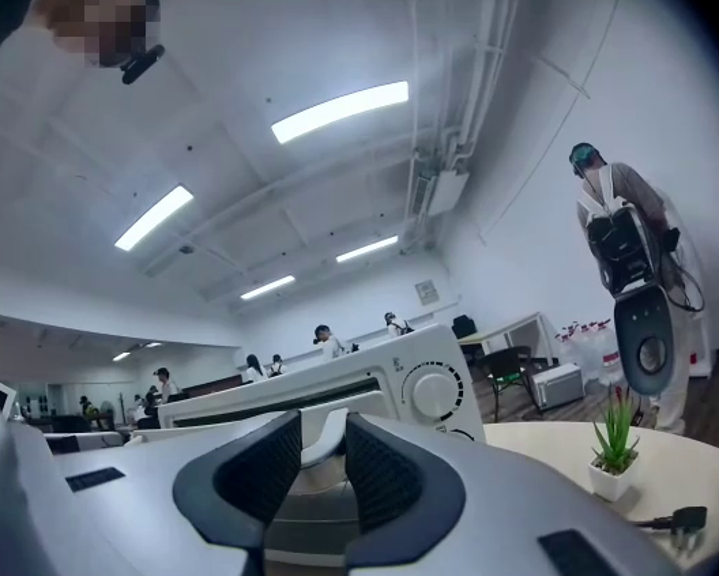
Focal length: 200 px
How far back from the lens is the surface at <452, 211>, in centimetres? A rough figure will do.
387cm

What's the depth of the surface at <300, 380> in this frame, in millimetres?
180mm

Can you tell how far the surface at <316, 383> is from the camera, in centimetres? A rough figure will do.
18cm

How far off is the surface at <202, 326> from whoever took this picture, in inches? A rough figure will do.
136in

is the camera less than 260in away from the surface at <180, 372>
yes

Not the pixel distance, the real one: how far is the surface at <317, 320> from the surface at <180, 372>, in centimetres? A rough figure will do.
358cm

